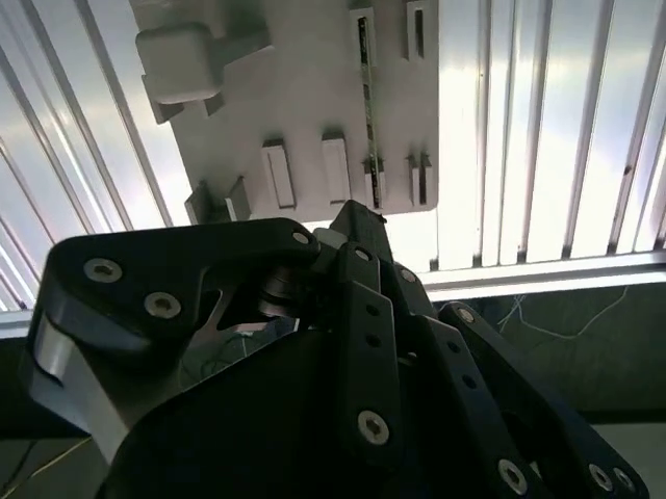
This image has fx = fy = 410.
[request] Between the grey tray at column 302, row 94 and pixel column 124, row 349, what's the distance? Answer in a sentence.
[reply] The distance is about 27.0 cm.
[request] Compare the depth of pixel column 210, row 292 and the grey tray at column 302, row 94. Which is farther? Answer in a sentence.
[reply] It's the grey tray at column 302, row 94.
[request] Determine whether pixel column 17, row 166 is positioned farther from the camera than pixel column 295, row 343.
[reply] yes
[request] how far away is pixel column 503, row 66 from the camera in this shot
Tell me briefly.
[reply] Depth: 29.5 cm.
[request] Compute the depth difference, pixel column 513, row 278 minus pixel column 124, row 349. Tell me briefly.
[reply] Roughly 32.1 cm.
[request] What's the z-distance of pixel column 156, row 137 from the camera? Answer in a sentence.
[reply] Its depth is about 33.5 cm.
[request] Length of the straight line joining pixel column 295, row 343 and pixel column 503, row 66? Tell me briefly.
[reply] Roughly 29.0 cm.
